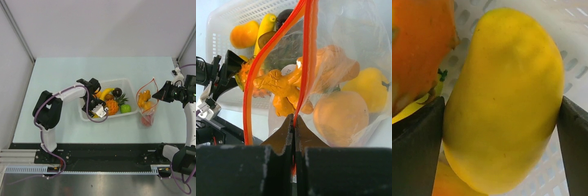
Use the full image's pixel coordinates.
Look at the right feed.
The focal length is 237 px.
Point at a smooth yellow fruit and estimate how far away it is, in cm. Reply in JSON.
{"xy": [502, 103], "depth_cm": 11.2}
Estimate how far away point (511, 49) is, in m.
0.107
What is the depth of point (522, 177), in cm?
13.2
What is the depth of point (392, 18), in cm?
7.7
